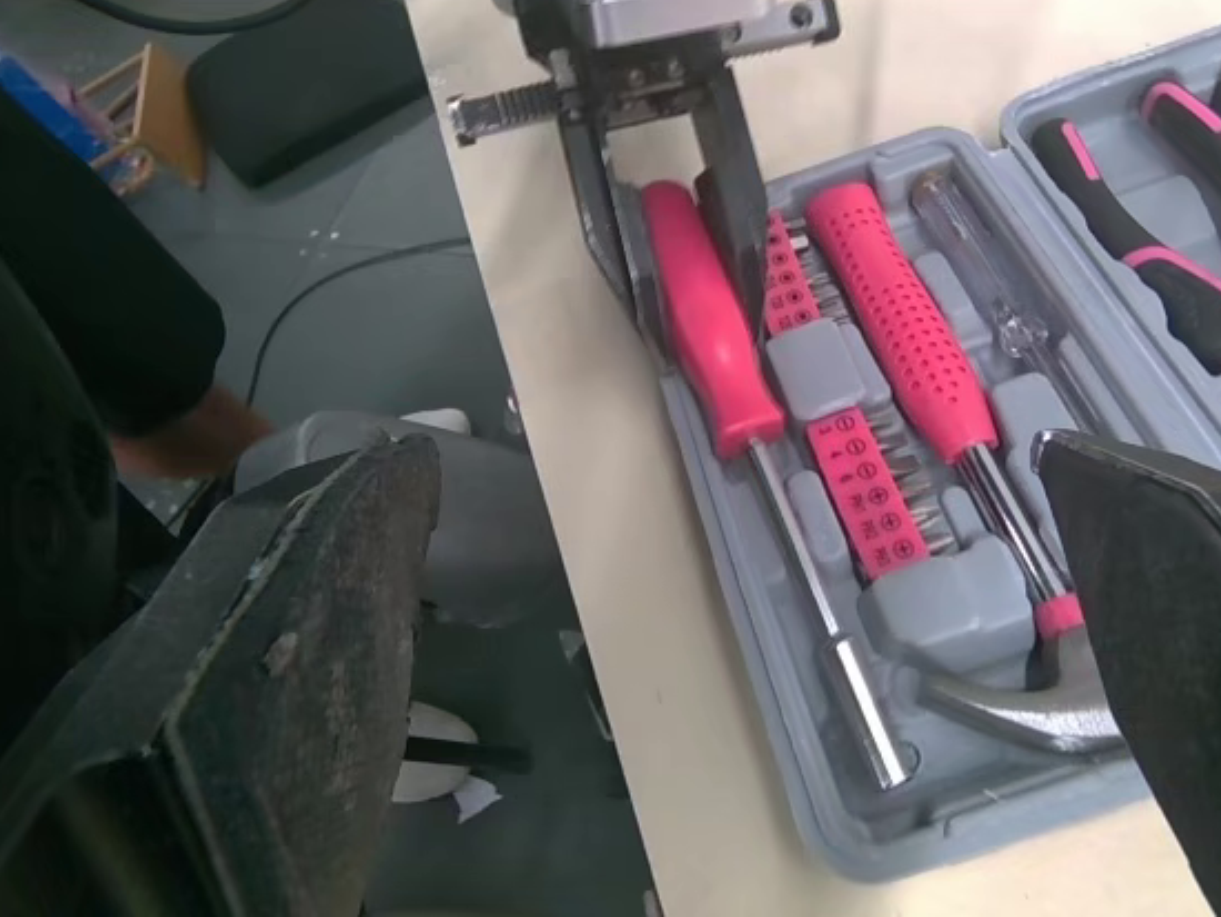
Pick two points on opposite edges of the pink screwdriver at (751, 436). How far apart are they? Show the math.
Real size ≈ 16.6 cm
Edges: (647, 188), (896, 784)
Size in the image = √((896 − 647)² + (784 − 188)²) = 646 px
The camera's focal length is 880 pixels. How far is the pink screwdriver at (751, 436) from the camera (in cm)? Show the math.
Depth = focal length × real size / size in the image = 880 × 16.6 / 646 = 22.6 cm
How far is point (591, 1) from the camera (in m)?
0.163
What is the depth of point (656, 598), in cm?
23.7
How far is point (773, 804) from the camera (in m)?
0.202
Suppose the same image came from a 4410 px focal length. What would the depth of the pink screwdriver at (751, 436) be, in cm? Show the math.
Depth = focal length × real size / size in the image = 4410 × 16.6 / 646 = 113.3 cm
